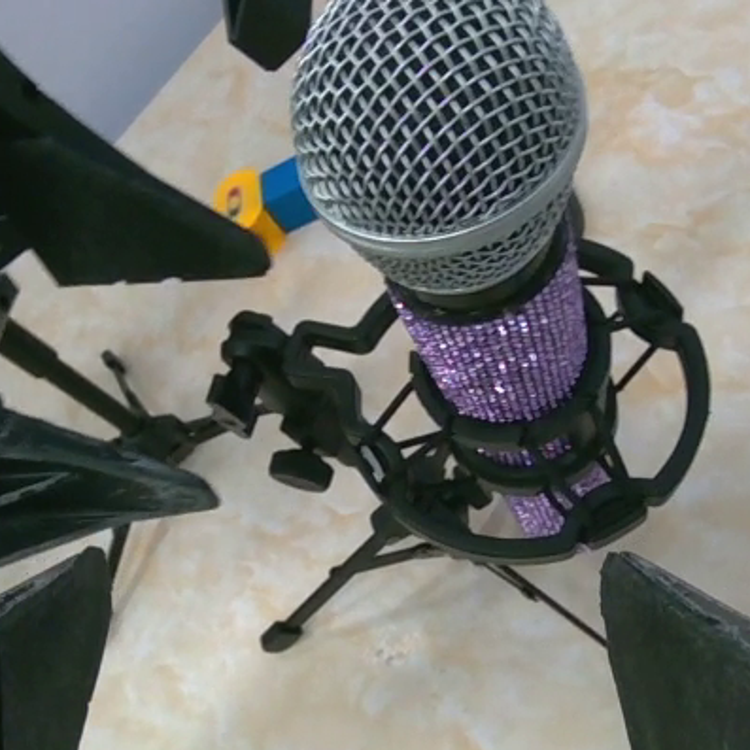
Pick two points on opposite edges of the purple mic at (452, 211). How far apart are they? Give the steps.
Actual size: about 4.2 cm
Edges: (317, 214), (565, 210)
Size in the image = sqrt((565 - 317)^2 + (214 - 210)^2) = 248 px
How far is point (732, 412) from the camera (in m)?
0.37
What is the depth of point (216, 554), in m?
0.47
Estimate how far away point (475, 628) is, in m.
0.38
